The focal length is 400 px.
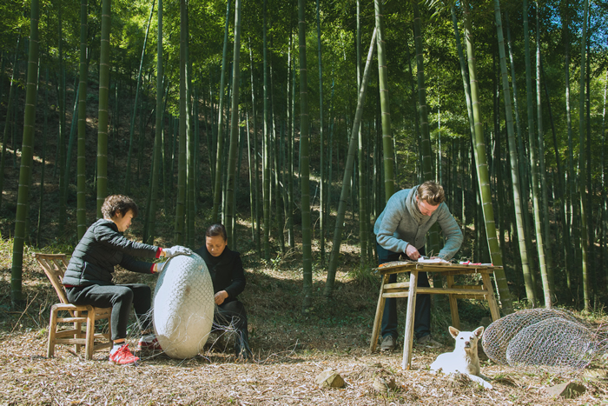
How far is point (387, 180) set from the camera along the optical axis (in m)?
3.55

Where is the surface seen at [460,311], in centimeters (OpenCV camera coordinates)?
(181, 125, 459)

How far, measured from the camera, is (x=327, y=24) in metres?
7.55

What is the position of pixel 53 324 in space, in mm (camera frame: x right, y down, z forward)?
(-1569, 762, 2492)

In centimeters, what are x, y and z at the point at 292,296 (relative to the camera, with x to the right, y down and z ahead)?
(-15, 119, 505)

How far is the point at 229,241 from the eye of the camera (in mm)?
4953

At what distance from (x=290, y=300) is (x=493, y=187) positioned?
36.3 ft

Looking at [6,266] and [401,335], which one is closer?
[401,335]

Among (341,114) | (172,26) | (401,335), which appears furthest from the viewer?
(341,114)

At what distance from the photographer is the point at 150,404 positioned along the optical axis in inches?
67.4

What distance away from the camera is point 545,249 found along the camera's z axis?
700 cm

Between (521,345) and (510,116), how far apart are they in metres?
2.78

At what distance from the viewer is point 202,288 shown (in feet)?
8.28

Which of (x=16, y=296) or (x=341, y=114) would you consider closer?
(x=16, y=296)

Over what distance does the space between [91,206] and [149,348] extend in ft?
30.3

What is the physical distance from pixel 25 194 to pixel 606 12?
28.8 feet

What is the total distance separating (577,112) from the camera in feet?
38.0

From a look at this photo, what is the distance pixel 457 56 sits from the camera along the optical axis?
290 inches

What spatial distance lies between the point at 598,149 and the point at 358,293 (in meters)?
8.88

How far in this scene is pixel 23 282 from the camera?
15.3ft

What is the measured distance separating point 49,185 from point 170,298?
1021cm

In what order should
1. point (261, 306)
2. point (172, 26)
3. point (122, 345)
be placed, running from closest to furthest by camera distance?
point (122, 345), point (261, 306), point (172, 26)

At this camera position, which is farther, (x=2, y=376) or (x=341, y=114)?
(x=341, y=114)
